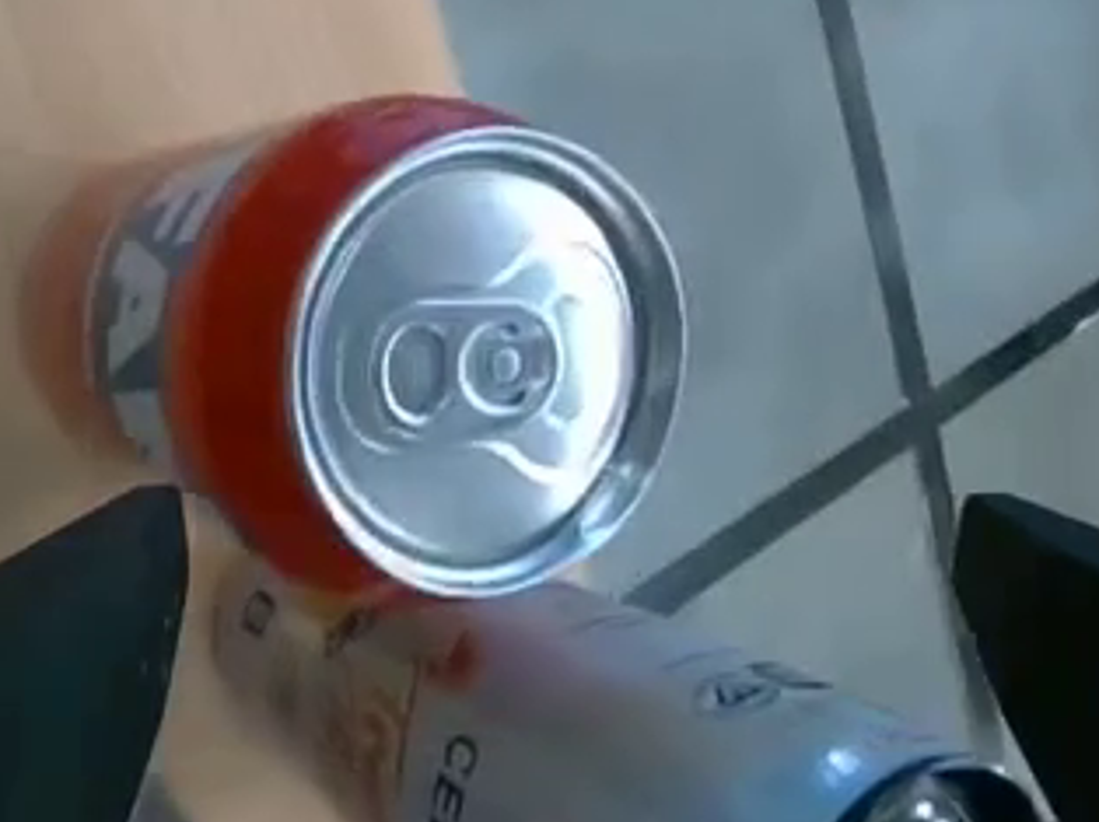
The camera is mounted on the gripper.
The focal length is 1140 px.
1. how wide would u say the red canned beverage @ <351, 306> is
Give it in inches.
2.2 inches
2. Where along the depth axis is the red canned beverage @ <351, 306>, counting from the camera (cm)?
11.9 centimetres
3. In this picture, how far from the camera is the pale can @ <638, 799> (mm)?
133 millimetres
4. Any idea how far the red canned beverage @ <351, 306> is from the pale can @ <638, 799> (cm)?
6.7 centimetres
